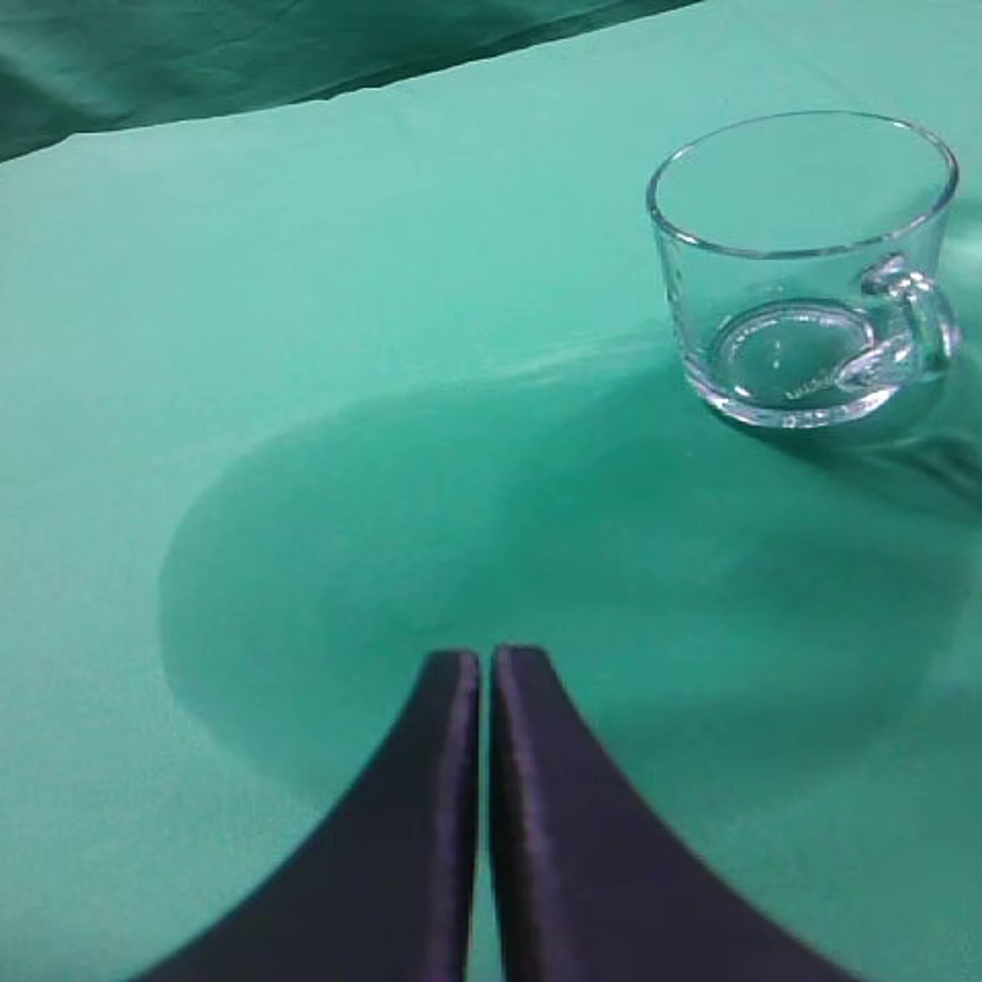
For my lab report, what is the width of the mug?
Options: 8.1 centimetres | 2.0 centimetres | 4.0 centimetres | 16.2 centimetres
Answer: 8.1 centimetres
